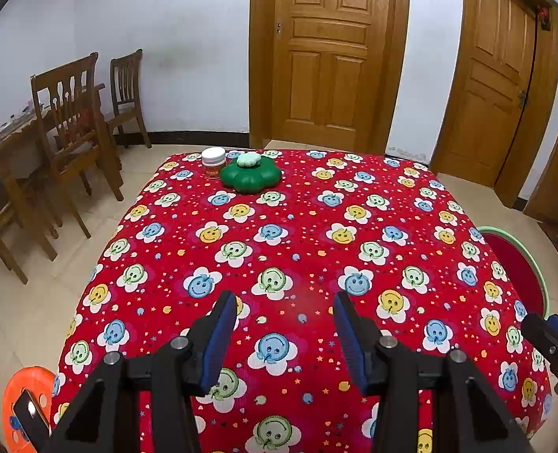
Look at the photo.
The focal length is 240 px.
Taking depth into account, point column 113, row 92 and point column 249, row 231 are 224.7 cm apart.
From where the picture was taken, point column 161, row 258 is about 25.8 cm away.
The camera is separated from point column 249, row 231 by 29.5 cm.
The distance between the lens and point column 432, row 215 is 32.5 cm.
